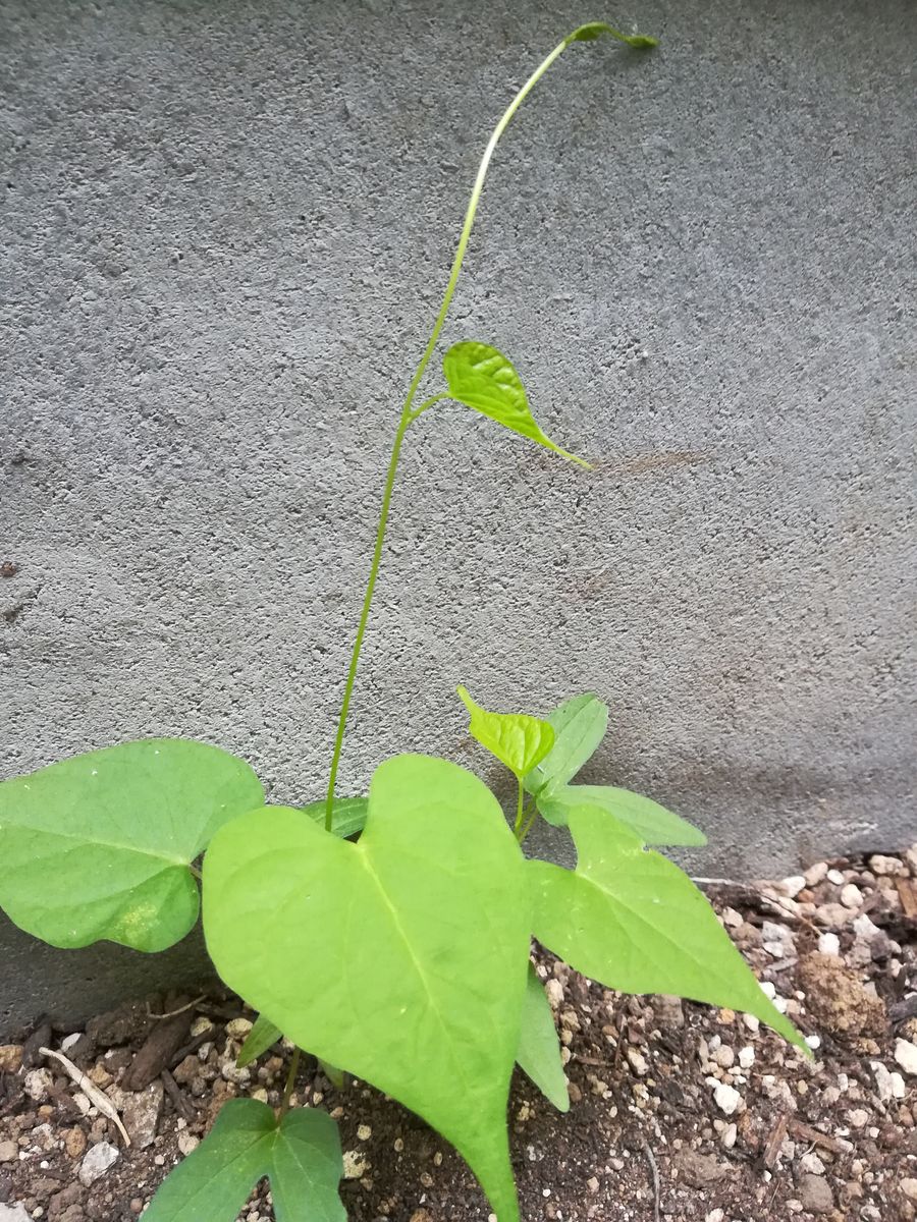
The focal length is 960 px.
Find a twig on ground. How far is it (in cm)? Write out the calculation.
Location: (90, 1090)
Edge pixels: (50, 1049), (129, 1143)
Apparent span = sqrt((129 - 50)^2 + (1143 - 1049)^2) = 123 px
Physical span: about 3.0 cm
Distance = focal length * physical span / apparent span = 960 * 3.0 / 123 = 23.4 cm
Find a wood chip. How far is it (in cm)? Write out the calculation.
Location: (159, 1049)
Edge pixels: (129, 1089), (187, 1009)
Apparent span = sqrt((187 - 129)^2 + (1089 - 1009)^2) = 99 px
Physical span: about 2.5 cm
Distance = focal length * physical span / apparent span = 960 * 2.5 / 99 = 24.2 cm
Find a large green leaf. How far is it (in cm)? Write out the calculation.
Location: (640, 923)
Edge pixels: (530, 862), (803, 1043)
Apparent span = sqrt((803 - 530)^2 + (1043 - 862)^2) = 328 px
Physical span: about 6.0 cm
Distance = focal length * physical span / apparent span = 960 * 6.0 / 328 = 17.6 cm
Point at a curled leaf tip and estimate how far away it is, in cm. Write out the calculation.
Location: (615, 33)
Edge pixels: (574, 31), (658, 42)
Apparent span = sqrt((658 - 574)^2 + (42 - 31)^2) = 85 px
Physical span: about 1.7 cm
Distance = focal length * physical span / apparent span = 960 * 1.7 / 85 = 19.2 cm
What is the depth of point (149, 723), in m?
0.23
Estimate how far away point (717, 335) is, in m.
0.23
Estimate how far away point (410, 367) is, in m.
0.21
